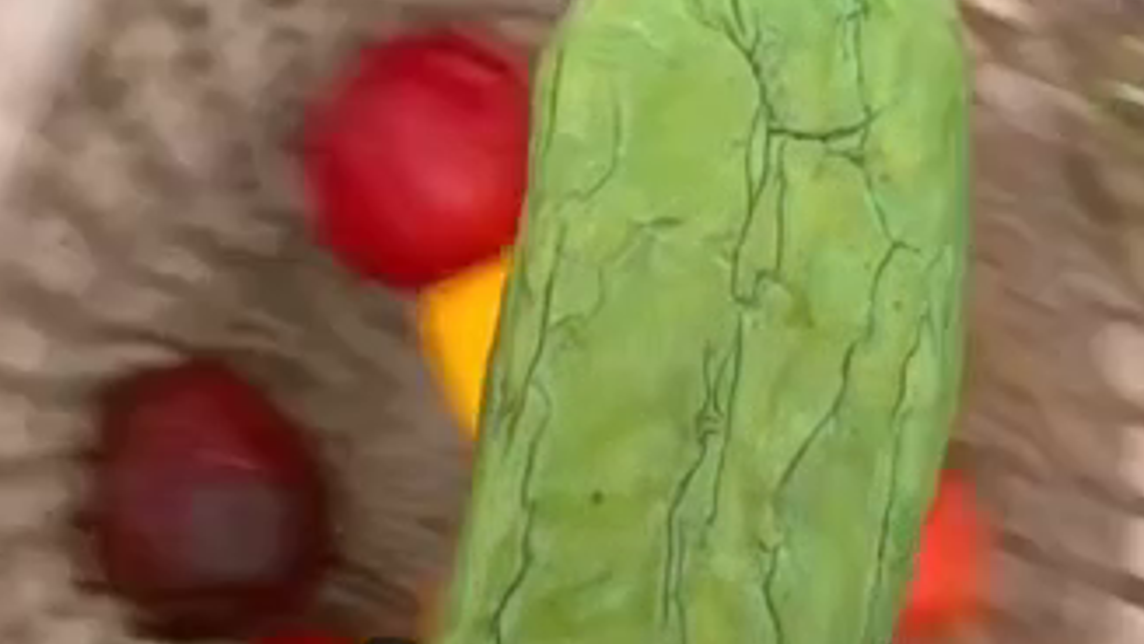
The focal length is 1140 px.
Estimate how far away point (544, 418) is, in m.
0.082
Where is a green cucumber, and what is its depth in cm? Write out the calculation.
Position in the image: (725, 365)
Edges: (474, 494), (902, 582)
Size in pixels = √((902 - 474)² + (582 - 494)²) = 437 px
Real size ≈ 3.2 cm
Distance = focal length × real size / size in pixels = 1140 × 3.2 / 437 = 8.3 cm
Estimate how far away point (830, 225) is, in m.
0.082
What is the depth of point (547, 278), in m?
0.084
